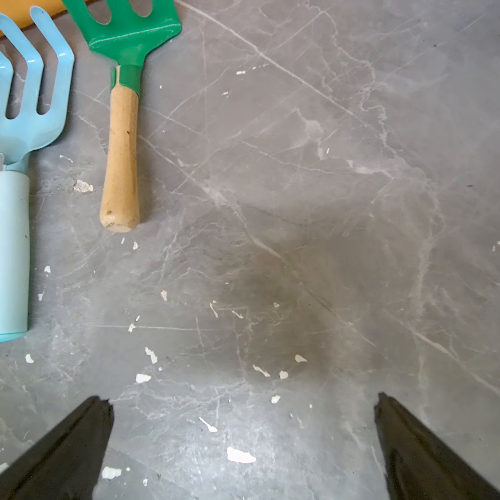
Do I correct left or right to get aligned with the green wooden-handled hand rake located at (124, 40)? left
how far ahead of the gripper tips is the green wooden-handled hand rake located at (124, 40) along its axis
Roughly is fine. ~19 cm
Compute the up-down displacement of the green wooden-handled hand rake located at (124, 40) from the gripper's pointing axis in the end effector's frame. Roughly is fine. 13 cm up
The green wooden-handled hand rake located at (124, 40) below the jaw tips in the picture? no
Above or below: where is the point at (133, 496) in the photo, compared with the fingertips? below
